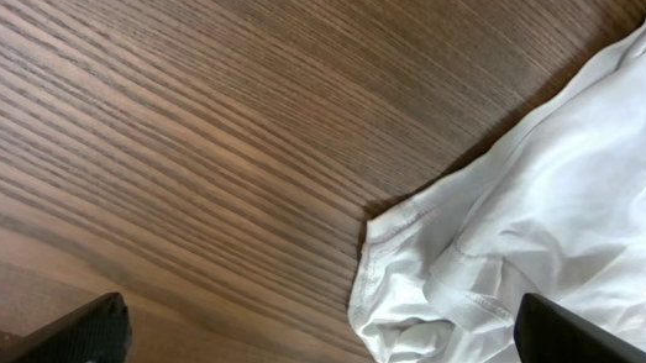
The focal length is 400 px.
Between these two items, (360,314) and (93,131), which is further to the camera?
(360,314)

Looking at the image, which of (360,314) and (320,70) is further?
(360,314)

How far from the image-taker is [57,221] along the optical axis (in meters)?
0.204

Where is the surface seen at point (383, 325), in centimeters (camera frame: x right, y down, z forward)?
(4.0, 9.4, 26.3)

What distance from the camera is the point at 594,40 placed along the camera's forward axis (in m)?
0.164

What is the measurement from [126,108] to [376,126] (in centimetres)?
10.9

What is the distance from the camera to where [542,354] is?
8.5 cm

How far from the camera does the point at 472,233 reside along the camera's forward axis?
219 mm

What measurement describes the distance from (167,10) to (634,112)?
0.686 feet

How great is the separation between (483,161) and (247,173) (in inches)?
4.52

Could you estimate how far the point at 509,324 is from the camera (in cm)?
24.7

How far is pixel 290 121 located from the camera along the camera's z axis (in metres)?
0.178

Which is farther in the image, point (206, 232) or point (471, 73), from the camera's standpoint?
point (206, 232)

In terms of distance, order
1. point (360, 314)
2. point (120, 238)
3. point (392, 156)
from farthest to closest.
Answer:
1. point (360, 314)
2. point (120, 238)
3. point (392, 156)

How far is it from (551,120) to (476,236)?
72 mm

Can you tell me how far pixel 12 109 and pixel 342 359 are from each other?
0.243 m

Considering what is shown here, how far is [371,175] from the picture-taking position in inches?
7.76

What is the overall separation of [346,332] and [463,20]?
201mm

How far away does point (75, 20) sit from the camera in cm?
15.0

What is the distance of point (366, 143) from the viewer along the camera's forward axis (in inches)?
7.34

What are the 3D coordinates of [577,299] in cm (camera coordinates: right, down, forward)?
(15.5, 7.2, 24.2)

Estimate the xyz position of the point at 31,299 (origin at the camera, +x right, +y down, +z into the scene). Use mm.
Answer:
(-170, 69, 235)

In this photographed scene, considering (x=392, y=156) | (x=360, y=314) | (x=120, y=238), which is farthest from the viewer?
(x=360, y=314)
